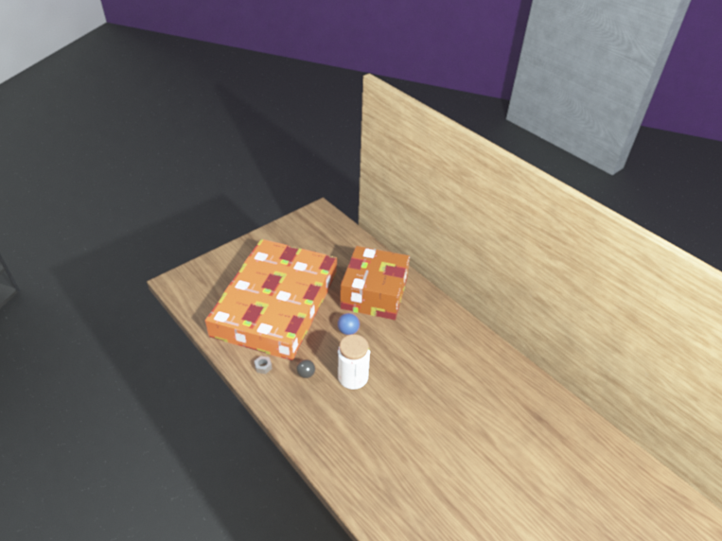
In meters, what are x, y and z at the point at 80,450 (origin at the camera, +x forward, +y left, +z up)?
(1.998, 0.943, -0.607)

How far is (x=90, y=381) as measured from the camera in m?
2.197

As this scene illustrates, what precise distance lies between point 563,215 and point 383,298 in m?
0.422

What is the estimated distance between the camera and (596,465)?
1131 mm

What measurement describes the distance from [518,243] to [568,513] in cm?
59.3

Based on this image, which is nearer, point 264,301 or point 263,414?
point 263,414

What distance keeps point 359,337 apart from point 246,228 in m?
1.766

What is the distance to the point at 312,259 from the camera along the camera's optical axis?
143.1 centimetres

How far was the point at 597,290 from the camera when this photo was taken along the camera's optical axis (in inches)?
49.94

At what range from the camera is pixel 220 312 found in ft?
4.272

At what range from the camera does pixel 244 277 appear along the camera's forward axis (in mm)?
1381

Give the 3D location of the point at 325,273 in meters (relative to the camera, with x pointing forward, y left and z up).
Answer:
(1.398, 0.084, -0.008)

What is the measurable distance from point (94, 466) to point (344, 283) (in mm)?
1214

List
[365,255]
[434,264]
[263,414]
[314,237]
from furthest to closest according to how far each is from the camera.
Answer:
[434,264] → [314,237] → [365,255] → [263,414]

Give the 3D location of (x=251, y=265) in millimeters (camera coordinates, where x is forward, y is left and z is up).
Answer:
(1411, 260, 12)

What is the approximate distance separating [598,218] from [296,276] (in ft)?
2.176

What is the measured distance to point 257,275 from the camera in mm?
1387

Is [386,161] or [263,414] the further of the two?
[386,161]

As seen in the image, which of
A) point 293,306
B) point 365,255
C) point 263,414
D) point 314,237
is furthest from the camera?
point 314,237

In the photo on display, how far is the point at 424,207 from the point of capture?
1.604 meters

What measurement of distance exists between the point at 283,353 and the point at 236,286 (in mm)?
204

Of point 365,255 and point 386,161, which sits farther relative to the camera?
point 386,161

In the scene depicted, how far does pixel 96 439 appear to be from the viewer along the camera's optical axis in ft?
6.659
